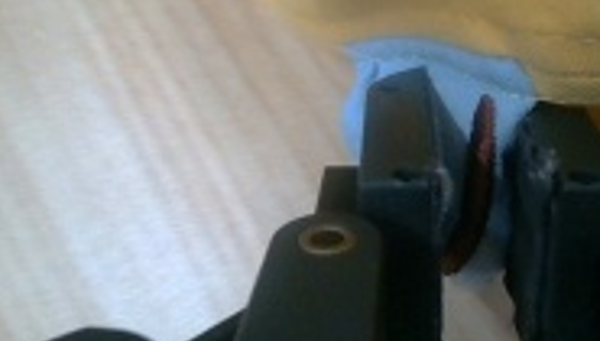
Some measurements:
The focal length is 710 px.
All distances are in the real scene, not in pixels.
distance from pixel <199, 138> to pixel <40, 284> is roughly 1.6 inches
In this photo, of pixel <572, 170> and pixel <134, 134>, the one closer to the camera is pixel <572, 170>.
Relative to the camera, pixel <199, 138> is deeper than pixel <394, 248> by 2.6 inches.
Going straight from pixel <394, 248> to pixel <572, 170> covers 0.8 inches.
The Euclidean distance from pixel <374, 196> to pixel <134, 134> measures 3.3 inches.
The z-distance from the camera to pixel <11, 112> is 6.3 inches.
